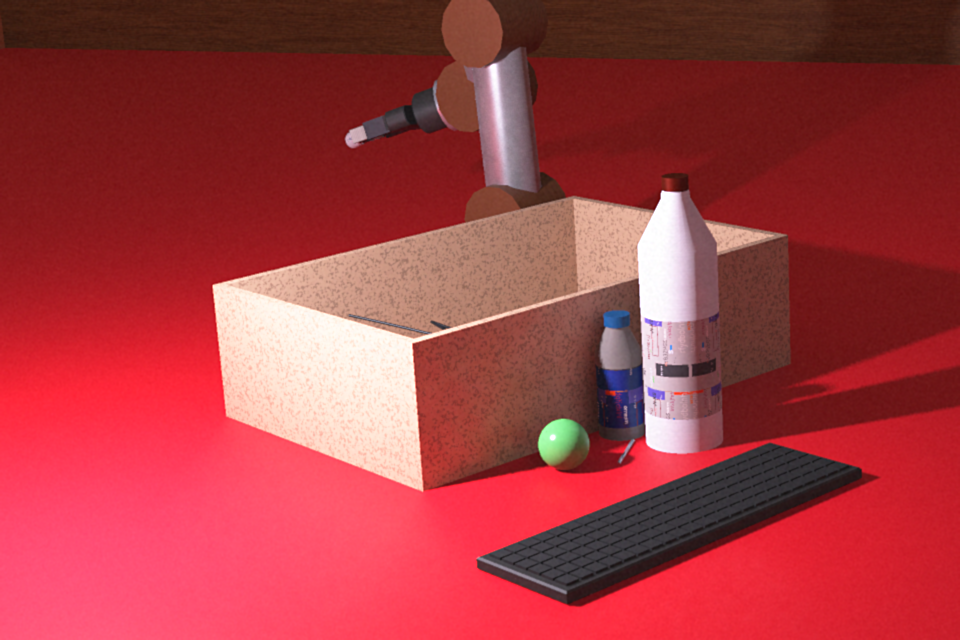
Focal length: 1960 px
**At what distance from the camera does the ball at (563, 444) appear? No need to be exact.**
2.2 m

**Find the distance between point (631, 428) and the camera. No need to be exact.**
2.3 m

**Estimate the depth separation of point (607, 208) relative to the bottle at (619, 380). No need to be exact.**
0.5 m

**How much extra depth does point (751, 89) have over the keyboard at (665, 522)? No need to be exact.**
2.6 m

**Is point (245, 8) less than 10 m out from the lens? Answer yes or no.**
yes

